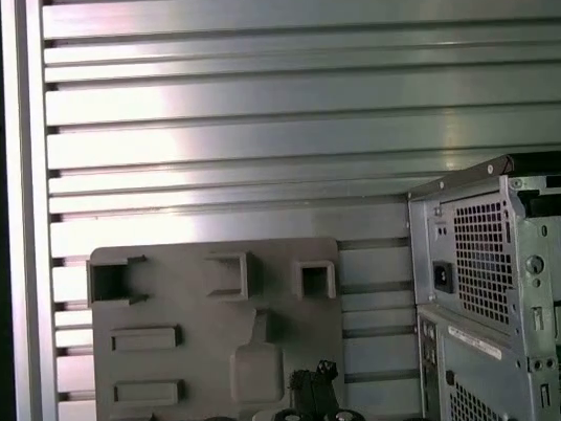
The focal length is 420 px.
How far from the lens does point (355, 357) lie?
366mm

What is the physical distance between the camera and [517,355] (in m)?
0.21

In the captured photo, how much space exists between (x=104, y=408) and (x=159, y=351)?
0.07 meters

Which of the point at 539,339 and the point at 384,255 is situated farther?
the point at 384,255

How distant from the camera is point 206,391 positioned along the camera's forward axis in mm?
356

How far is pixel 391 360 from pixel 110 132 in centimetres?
32.8

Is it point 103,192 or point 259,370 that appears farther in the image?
point 103,192

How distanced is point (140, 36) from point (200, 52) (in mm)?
57

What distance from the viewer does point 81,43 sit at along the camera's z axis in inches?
15.15

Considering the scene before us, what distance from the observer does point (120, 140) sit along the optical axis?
37.8 cm

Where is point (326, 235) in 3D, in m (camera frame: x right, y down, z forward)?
(0.041, 0.022, 0.373)

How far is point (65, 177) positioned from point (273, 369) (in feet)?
0.89

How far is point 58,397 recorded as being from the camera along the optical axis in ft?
1.19

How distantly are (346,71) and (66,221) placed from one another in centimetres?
29.0

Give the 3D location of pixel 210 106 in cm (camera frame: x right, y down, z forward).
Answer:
(-6.3, -9.4, 38.1)

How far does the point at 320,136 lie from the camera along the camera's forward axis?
0.38m

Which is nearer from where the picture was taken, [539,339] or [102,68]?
[539,339]

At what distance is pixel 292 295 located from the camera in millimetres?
363

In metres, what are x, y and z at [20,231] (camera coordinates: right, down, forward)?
(-0.233, 0.019, 0.370)

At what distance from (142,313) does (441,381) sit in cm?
25.2

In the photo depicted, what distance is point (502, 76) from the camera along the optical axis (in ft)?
1.27
